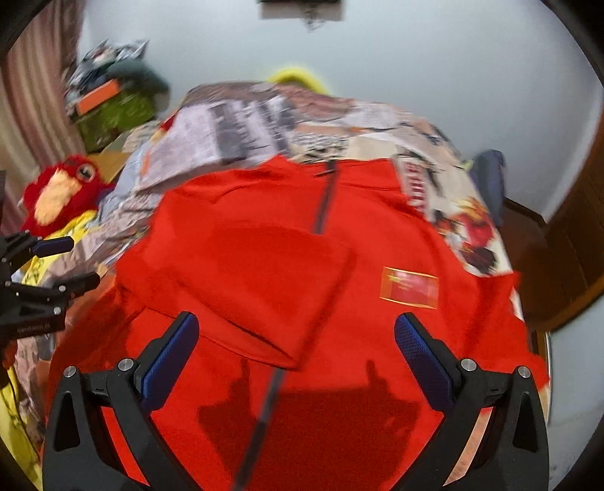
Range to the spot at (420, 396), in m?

0.155 metres.

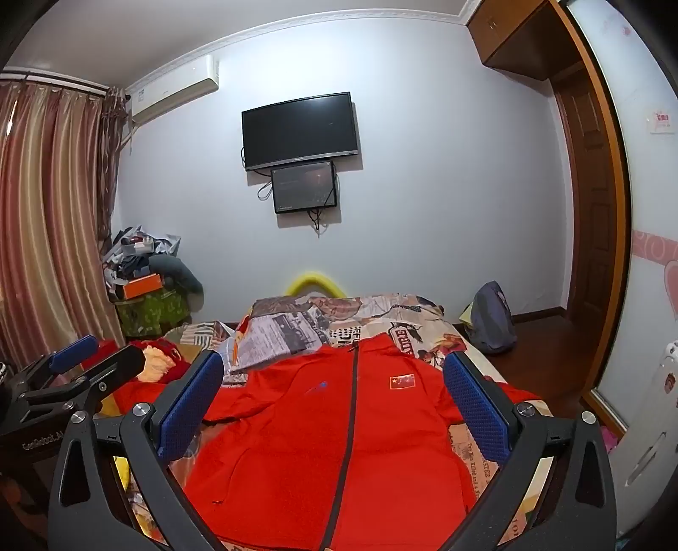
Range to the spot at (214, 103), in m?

1.442 metres.

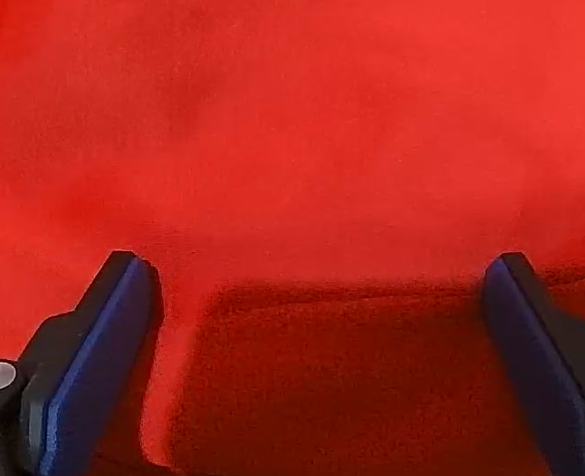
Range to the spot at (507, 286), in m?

0.097 metres.

